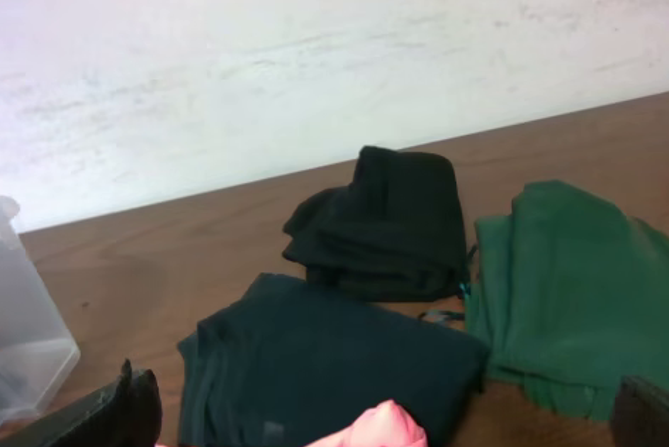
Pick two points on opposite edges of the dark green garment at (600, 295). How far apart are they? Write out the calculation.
Actual size ≈ 13.7 cm
Edges: (598, 419), (602, 200)
Apparent size = √((602 - 598)² + (419 - 200)²) = 219 px
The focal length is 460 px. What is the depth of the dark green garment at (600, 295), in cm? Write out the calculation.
Depth = focal length × actual size / apparent size = 460 × 13.7 / 219 = 28.8 cm
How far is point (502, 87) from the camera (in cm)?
61.2
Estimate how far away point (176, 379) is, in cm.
33.9
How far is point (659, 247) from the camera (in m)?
0.30
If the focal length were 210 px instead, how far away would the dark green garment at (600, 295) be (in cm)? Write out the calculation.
Depth = focal length × actual size / apparent size = 210 × 13.7 / 219 = 13.1 cm
